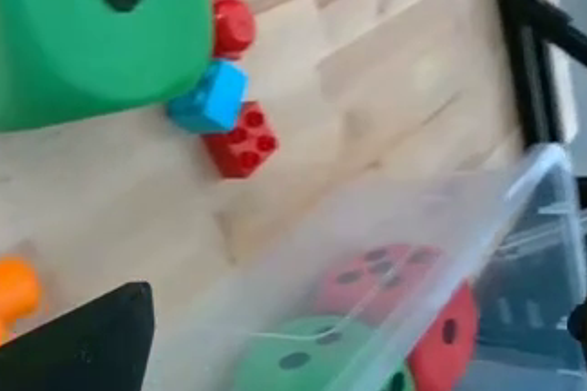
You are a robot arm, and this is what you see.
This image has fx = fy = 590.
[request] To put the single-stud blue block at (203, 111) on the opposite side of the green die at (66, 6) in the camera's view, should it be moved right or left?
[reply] Left
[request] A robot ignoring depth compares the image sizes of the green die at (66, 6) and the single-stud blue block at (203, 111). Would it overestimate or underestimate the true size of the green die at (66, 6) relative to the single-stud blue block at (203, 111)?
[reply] Overestimate
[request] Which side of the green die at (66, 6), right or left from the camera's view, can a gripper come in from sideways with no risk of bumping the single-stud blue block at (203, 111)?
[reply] Left
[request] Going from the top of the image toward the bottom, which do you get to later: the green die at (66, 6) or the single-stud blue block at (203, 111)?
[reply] The single-stud blue block
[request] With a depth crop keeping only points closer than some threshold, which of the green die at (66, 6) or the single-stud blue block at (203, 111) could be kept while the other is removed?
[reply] The green die
